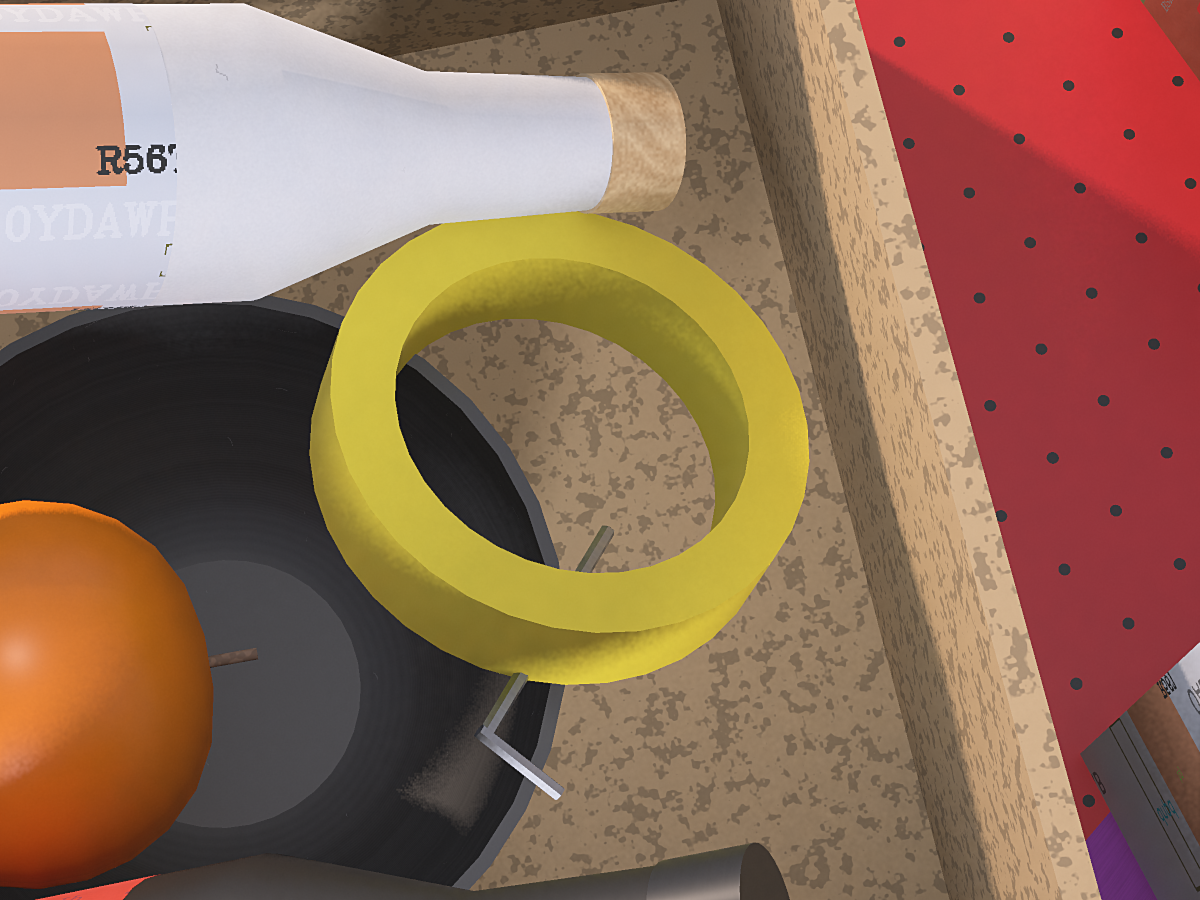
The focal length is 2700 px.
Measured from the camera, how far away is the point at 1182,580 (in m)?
0.637

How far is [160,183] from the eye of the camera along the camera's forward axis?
0.511 meters

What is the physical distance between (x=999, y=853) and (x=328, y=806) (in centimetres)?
15.6

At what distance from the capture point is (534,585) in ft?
1.759

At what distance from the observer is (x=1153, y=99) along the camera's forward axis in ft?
2.204

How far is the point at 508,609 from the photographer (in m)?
0.532

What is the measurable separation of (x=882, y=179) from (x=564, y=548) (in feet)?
0.459

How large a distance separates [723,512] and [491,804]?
0.262 feet

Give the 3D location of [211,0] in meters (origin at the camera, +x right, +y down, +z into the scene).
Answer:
(-0.089, -0.103, 0.618)

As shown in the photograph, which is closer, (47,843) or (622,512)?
(47,843)

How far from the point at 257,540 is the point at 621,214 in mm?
119

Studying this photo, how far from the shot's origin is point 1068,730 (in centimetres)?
62.6

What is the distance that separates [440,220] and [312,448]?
0.179 ft

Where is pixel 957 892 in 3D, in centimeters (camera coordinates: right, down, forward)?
(7.9, 9.8, 59.9)

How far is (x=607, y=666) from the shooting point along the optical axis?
1.803 feet

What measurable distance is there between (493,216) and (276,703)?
12.8 cm

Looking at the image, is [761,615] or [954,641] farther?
[761,615]

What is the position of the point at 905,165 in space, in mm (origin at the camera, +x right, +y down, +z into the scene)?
(75, -70, 665)

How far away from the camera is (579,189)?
0.569 metres

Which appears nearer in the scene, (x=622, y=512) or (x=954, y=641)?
(x=954, y=641)

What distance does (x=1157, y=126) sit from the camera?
67.0cm
